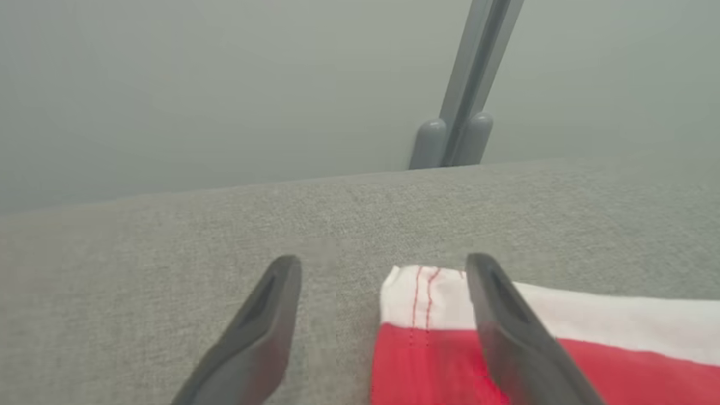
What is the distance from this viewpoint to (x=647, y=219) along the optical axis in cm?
22.2

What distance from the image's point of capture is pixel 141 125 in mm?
390

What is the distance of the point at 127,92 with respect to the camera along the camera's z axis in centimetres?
36.2

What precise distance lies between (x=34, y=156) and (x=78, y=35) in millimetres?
134

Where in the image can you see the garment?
(699, 398)

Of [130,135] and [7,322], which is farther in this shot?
[130,135]

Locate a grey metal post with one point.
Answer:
[481,38]

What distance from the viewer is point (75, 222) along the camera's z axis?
0.552 feet

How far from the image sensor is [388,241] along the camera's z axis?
0.180 m

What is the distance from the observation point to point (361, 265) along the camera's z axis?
16.6 centimetres

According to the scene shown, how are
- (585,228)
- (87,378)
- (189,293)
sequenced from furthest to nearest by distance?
(585,228) → (189,293) → (87,378)

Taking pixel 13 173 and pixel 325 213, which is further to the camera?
pixel 13 173

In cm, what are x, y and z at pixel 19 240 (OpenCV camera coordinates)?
(-12.3, 1.4, 15.7)

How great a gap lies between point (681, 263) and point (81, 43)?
1.371 ft

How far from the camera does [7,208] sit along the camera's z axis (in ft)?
1.363

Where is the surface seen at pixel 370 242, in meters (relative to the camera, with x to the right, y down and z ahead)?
(0.005, 0.017, 0.178)

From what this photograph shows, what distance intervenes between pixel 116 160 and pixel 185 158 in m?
0.061

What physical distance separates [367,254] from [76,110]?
324mm

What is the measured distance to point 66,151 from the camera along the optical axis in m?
0.396
